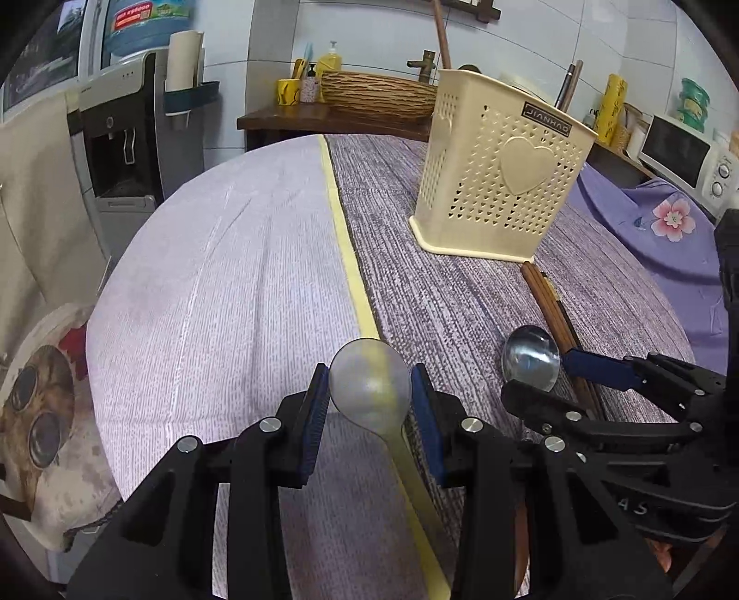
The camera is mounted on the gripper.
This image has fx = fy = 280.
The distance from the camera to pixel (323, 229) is 24.3 centimetres.
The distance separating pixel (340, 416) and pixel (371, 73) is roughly 121.7 centimetres.
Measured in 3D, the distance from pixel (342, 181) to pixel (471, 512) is 33.8 centimetres.
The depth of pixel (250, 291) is 17.9 centimetres.
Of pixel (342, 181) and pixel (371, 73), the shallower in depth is pixel (342, 181).
